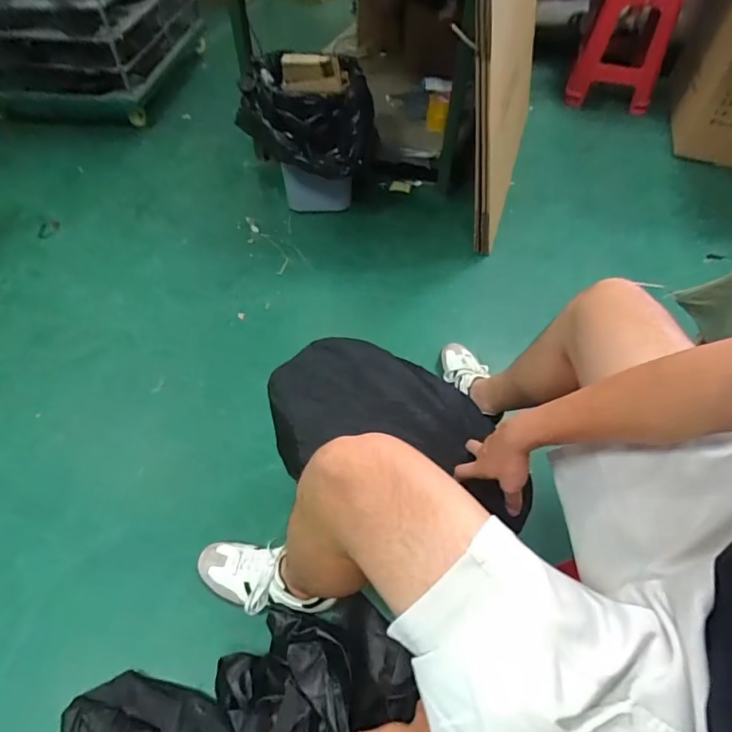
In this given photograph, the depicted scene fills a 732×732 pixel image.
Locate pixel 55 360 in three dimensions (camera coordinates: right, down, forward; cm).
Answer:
(-75.4, -1.3, 108.9)

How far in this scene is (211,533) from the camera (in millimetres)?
909

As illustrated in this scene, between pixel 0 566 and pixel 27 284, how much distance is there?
31.06 inches

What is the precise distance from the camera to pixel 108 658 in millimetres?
780

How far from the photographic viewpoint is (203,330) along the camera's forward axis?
121.3 cm

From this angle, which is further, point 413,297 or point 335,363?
point 413,297

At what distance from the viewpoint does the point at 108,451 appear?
0.975 metres

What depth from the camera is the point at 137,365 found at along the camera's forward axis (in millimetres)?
1106

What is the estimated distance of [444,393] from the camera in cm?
79.9

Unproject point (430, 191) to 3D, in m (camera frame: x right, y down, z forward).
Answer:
(0.239, -0.646, 1.659)

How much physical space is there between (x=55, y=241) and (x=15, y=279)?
158 mm

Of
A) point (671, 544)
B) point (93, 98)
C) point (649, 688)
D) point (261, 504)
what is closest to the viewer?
point (649, 688)

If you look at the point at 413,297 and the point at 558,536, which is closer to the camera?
the point at 558,536

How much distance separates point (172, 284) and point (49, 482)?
1.999 feet

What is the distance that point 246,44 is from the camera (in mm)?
1360

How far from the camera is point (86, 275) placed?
121.7 cm

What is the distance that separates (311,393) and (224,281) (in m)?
0.747

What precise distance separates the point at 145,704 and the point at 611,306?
0.913 meters

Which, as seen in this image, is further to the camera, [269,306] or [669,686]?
[269,306]

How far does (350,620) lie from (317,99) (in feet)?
4.245

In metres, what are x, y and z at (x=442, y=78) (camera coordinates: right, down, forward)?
(0.288, -1.083, 1.687)

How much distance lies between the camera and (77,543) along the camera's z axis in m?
0.884

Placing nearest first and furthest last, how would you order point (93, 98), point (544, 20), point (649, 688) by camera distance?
point (649, 688)
point (93, 98)
point (544, 20)
